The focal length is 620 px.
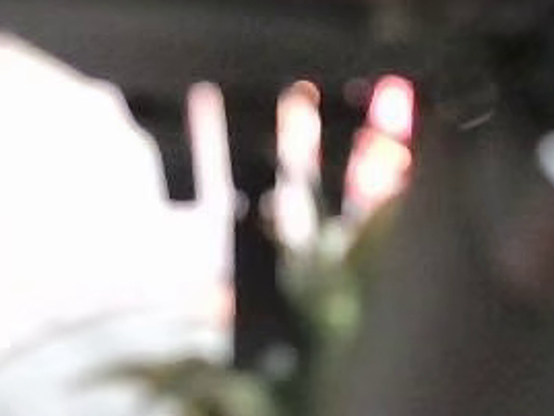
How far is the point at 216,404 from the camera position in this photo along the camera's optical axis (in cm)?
14.3

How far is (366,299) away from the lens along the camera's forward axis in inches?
3.13

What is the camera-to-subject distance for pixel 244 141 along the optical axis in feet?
0.419

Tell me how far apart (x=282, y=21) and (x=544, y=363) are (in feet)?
0.135

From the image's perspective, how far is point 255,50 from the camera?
2.36 inches

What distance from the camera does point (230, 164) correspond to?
0.132 metres

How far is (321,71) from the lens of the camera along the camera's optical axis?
0.063m

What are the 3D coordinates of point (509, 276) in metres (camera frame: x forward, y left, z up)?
(0.058, -0.022, -0.007)

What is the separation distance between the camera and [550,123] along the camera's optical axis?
5.5 cm

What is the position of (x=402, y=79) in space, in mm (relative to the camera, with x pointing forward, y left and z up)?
(61, -12, 12)

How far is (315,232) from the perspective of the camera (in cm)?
13.9

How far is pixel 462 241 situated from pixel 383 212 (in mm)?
77

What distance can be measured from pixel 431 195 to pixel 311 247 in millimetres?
77

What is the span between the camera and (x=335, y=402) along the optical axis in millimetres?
88

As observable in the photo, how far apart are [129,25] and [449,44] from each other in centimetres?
2.8

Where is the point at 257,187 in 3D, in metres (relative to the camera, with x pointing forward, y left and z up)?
(0.134, 0.004, 0.004)
